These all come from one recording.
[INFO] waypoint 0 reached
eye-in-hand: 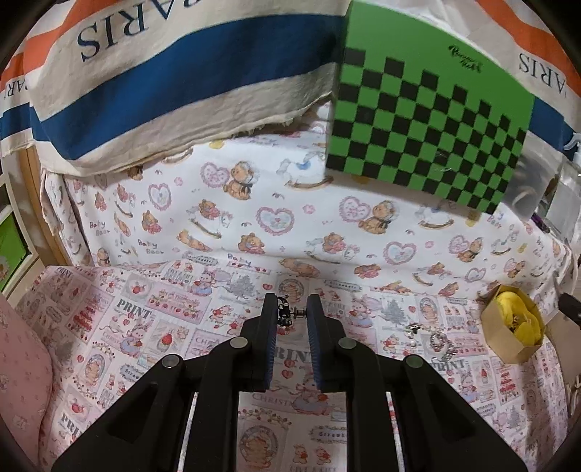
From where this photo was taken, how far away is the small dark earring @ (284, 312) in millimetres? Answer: The photo places the small dark earring @ (284, 312) at a depth of 121 mm.
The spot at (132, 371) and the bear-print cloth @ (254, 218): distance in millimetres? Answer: The actual distance between the spot at (132, 371) and the bear-print cloth @ (254, 218) is close to 192 mm.
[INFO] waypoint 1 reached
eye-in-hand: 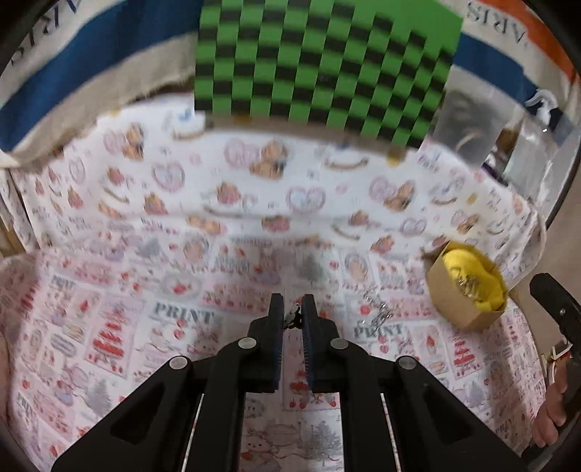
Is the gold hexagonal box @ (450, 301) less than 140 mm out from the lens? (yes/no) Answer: No
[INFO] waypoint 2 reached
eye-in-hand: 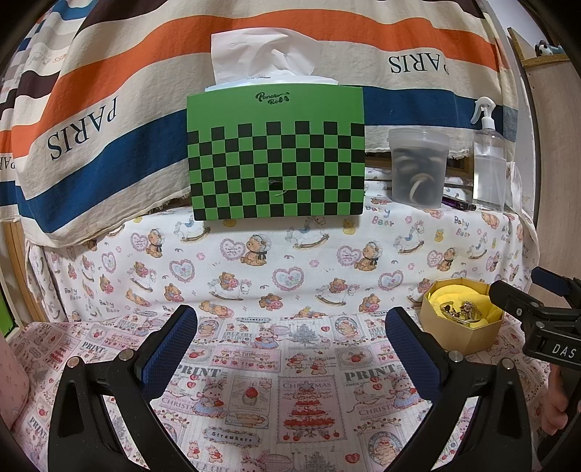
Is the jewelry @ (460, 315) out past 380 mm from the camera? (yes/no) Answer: No
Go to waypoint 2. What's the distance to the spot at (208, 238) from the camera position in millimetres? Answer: The estimated depth of the spot at (208, 238) from the camera is 241 mm.
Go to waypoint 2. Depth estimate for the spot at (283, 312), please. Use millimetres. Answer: The camera sees the spot at (283, 312) at a depth of 281 mm.
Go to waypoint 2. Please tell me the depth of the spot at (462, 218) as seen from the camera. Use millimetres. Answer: Along the camera's viewing axis, the spot at (462, 218) is 234 mm out.
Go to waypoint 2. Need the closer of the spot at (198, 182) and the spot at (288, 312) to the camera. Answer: Checking the spot at (198, 182) against the spot at (288, 312), the one with less depth is the spot at (198, 182).
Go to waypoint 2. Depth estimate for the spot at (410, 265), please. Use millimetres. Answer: The camera sees the spot at (410, 265) at a depth of 259 mm.
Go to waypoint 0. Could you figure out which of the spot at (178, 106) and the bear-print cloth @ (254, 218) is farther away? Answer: Checking the spot at (178, 106) against the bear-print cloth @ (254, 218), the farther from the camera turns out to be the bear-print cloth @ (254, 218).
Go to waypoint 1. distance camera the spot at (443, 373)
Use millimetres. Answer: Measured from the camera, the spot at (443, 373) is 151 mm away.
